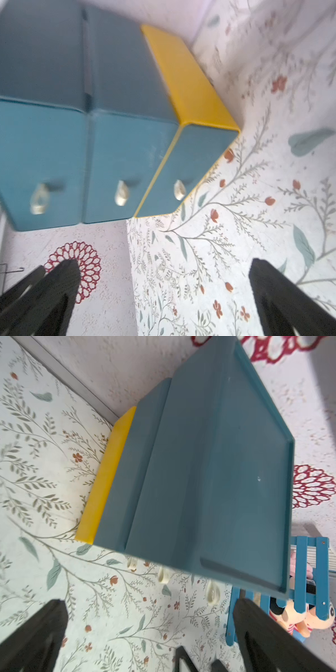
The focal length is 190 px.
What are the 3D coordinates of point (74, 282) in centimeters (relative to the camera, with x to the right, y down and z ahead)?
(-4.8, 5.5, 9.6)

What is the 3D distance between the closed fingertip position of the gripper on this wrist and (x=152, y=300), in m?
0.403

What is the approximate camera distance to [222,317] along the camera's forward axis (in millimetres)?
231

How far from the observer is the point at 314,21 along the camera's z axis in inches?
5.62

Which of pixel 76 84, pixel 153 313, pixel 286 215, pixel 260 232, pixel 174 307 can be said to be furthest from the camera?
pixel 153 313

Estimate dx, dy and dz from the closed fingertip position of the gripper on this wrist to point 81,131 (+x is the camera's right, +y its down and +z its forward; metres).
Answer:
(-0.058, -0.073, 0.031)

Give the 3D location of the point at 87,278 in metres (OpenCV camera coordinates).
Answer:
(-0.260, 0.331, 0.603)

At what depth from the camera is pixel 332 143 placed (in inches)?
5.27

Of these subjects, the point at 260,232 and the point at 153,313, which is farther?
the point at 153,313

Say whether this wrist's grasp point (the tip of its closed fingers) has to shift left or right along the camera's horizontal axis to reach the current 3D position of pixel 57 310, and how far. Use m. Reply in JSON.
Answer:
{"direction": "left", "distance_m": 0.048}

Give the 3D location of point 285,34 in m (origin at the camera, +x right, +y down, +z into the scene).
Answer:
(0.101, -0.108, 0.162)

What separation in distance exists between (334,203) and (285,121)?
0.225ft

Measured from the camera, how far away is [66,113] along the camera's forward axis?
0.114 m

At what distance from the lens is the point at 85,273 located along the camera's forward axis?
0.607 m

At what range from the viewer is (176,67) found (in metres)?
0.213

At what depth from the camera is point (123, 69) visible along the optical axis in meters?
0.165

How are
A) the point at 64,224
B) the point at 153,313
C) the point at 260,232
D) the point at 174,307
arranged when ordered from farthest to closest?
the point at 153,313 → the point at 174,307 → the point at 64,224 → the point at 260,232

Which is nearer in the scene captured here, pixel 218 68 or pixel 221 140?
pixel 221 140

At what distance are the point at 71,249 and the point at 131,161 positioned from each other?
59.3cm

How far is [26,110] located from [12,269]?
634 millimetres

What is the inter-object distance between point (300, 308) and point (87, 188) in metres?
0.171

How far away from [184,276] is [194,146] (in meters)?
0.220

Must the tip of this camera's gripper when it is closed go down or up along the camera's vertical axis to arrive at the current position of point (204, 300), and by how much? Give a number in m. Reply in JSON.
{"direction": "down", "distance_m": 0.119}

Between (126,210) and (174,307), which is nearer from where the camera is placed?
(126,210)

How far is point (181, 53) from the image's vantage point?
0.249 meters

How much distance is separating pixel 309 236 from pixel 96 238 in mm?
661

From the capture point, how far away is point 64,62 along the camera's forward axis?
0.139m
